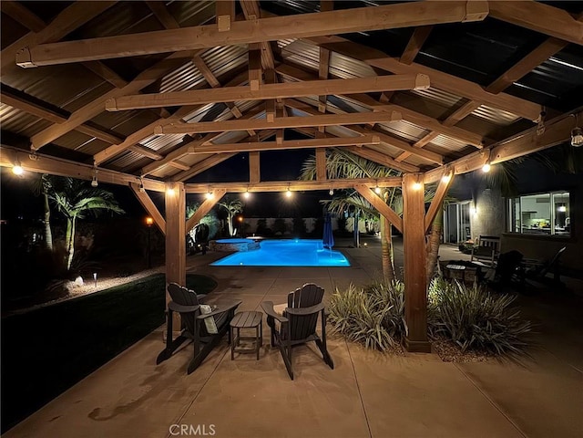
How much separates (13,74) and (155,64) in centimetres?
105

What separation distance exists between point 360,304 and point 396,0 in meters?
3.85

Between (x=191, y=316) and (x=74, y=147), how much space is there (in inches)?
100

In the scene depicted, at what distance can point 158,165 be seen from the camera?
416cm

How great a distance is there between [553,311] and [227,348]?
6.01 meters

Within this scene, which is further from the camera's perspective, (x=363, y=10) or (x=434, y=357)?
(x=434, y=357)

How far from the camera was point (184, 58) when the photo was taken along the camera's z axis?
2.59 m

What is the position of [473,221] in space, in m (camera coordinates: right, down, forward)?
(8.22, 0.10, 12.26)

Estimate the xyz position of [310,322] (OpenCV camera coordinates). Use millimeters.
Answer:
(247, 1365, 3578)

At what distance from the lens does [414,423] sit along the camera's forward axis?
2414 millimetres

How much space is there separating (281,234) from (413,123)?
2095 cm

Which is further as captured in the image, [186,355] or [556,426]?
[186,355]

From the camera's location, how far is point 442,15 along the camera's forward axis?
1533mm

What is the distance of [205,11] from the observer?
7.64ft

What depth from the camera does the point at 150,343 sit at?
410 centimetres

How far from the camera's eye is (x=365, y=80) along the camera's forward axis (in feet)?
7.66

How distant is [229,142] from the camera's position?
4.86 m

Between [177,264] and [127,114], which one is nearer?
[127,114]

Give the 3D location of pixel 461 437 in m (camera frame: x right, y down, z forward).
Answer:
(1.42, 1.82, 2.27)

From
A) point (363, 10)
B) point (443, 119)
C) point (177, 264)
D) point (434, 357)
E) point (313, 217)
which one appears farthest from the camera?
point (313, 217)

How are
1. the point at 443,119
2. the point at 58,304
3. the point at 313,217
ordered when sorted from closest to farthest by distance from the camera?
1. the point at 443,119
2. the point at 58,304
3. the point at 313,217

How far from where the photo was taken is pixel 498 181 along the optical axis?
17.2ft

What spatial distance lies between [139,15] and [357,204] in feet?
16.6
